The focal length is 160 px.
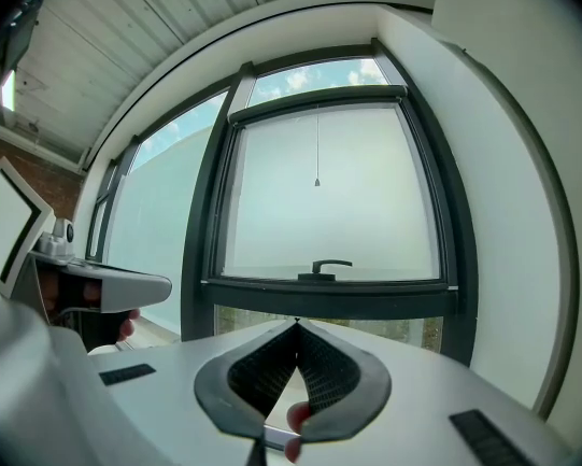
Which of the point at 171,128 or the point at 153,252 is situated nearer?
the point at 153,252

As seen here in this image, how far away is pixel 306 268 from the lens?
537 millimetres

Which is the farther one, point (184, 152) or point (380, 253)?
point (184, 152)

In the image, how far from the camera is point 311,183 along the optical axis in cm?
60.6

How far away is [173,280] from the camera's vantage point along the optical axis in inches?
27.91

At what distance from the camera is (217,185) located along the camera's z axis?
63.9 centimetres

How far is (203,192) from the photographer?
61.4 cm

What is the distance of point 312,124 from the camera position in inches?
26.66

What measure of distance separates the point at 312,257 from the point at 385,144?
1.761 feet

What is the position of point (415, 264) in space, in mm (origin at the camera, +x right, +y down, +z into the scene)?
(397, 97, 434)

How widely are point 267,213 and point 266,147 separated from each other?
1.107 feet

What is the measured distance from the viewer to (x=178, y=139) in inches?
41.17

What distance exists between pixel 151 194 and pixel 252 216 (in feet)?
3.056

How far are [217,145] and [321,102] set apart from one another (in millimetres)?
495

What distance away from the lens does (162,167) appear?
3.213ft

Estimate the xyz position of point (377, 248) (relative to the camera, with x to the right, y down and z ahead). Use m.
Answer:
(0.278, 0.047, 0.485)

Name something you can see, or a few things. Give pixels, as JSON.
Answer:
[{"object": "person", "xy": [296, 417]}]

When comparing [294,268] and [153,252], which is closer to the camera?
[294,268]
